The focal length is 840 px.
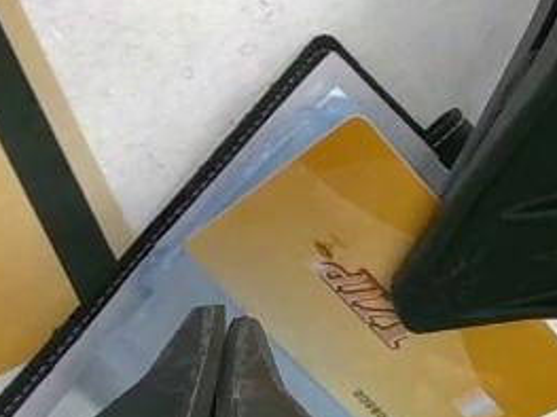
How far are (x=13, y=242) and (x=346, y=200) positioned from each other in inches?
3.23

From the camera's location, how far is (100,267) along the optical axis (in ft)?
0.672

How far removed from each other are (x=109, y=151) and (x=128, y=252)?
0.026 m

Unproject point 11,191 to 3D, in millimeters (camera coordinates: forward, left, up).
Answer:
(198, 64, 4)

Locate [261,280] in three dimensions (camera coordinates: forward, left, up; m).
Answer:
(0.186, 0.004, -0.016)

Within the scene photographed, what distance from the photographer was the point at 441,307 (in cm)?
17.3

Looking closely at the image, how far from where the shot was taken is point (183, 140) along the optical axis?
0.213m

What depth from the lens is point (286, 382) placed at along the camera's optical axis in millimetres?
198

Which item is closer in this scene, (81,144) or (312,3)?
(81,144)

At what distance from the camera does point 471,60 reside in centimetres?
24.3

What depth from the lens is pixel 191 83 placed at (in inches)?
8.45

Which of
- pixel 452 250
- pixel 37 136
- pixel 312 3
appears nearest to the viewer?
pixel 452 250

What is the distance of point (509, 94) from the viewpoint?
6.32 inches

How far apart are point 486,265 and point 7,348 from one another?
0.113 metres

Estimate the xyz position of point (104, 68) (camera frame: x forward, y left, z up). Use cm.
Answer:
(20.7, 4.3, 3.5)

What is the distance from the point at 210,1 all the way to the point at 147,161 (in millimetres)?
45

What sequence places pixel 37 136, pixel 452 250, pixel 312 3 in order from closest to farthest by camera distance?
pixel 452 250 → pixel 37 136 → pixel 312 3

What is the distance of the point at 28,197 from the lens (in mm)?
200

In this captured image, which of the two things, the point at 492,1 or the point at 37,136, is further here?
the point at 492,1

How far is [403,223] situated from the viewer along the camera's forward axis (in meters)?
0.174

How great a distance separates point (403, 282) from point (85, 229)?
0.080 meters

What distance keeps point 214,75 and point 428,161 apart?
6.0cm
